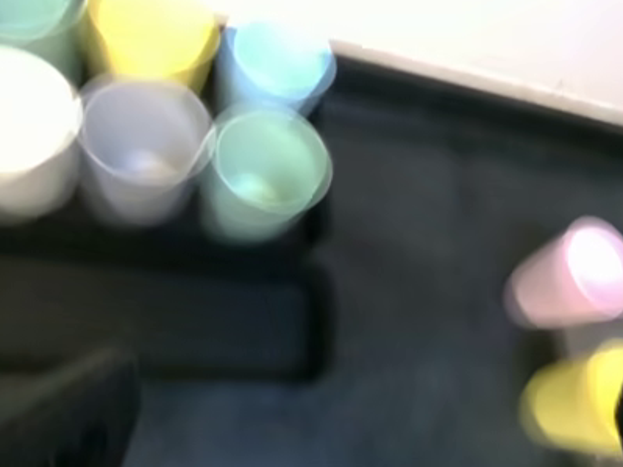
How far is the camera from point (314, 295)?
1.296 ft

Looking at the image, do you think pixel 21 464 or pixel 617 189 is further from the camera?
pixel 617 189

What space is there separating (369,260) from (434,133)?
163mm

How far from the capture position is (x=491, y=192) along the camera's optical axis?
50.3cm

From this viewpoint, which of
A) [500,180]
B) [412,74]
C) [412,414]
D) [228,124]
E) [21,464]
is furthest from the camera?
[500,180]

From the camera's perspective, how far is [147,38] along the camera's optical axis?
1.116ft

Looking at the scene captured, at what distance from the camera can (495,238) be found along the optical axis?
0.48 metres

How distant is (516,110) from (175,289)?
1.188 ft

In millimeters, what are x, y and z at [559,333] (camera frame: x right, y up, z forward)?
(236, -95, 463)

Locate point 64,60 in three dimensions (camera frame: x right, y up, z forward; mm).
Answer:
(-159, 112, 338)

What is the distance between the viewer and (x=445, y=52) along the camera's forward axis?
1.376ft

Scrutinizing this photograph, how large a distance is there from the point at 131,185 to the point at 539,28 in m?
0.34

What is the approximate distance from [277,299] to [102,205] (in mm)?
136

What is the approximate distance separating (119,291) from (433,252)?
25.8 centimetres

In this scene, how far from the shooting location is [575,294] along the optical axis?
0.39m

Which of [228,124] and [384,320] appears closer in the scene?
[228,124]

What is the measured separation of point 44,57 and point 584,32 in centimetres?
40.2

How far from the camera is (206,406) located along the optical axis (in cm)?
33.9

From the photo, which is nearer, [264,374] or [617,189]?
[264,374]

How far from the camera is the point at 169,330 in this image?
13.80 inches

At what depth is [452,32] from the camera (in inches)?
15.76

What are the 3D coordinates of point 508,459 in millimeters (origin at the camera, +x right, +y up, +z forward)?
(158, -182, 393)

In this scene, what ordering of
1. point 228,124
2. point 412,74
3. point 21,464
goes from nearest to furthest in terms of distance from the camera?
point 21,464, point 228,124, point 412,74
